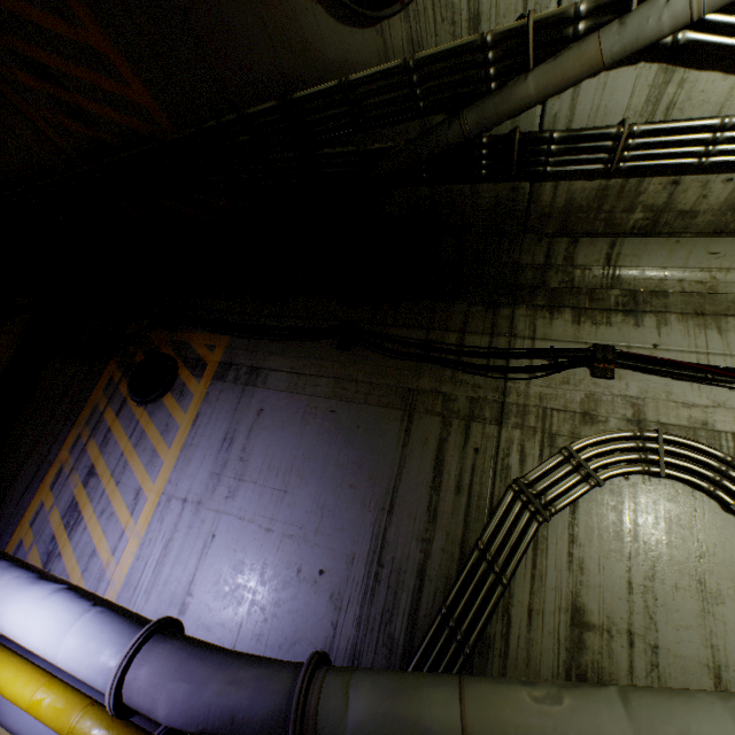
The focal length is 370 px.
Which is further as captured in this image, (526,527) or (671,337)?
(671,337)

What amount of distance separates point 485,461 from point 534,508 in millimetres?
619

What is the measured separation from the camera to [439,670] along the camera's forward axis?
3154mm

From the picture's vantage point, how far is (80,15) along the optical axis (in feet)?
11.1

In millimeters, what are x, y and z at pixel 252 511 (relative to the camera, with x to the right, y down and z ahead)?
(-1341, 1674, 4270)

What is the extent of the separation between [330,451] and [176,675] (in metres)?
2.29

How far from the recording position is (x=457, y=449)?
13.0 ft

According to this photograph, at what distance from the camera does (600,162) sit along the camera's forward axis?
10.9 feet

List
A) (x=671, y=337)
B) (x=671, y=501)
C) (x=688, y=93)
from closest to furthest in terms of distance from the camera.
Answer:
(x=688, y=93) < (x=671, y=501) < (x=671, y=337)

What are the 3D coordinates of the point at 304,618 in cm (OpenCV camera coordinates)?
(-62, 250, 366)

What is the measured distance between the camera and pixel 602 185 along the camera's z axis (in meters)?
3.62

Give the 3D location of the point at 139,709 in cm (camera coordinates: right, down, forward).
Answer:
(-164, 246, 264)

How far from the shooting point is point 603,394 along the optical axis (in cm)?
384

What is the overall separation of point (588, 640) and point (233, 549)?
352 centimetres

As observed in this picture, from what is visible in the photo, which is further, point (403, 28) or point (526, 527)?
point (526, 527)

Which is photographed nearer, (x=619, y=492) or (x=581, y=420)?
(x=619, y=492)

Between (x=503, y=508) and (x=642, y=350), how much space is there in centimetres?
227

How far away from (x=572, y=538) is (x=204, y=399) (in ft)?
15.3

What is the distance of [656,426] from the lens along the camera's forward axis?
11.8ft

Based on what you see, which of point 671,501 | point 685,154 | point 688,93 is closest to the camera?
point 688,93

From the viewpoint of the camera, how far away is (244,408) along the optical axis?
491cm

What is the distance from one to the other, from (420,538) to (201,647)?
206 centimetres

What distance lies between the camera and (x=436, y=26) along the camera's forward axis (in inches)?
111
